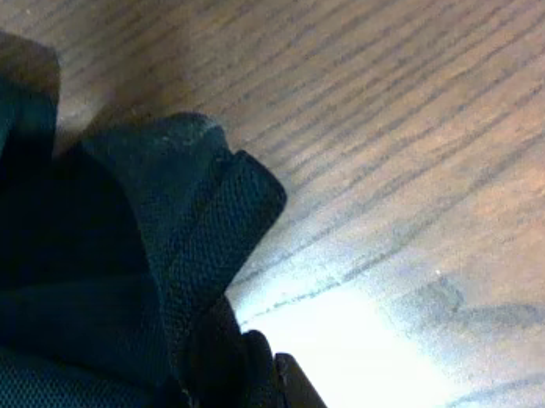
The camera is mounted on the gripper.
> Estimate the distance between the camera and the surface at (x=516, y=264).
approx. 173 millimetres
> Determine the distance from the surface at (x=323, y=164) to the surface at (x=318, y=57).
approx. 32 millimetres
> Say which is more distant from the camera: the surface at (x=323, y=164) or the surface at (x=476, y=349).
the surface at (x=476, y=349)
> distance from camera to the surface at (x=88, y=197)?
approx. 144 millimetres
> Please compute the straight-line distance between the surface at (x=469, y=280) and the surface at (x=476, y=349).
approx. 27 millimetres
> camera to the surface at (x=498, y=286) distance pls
approx. 175 millimetres
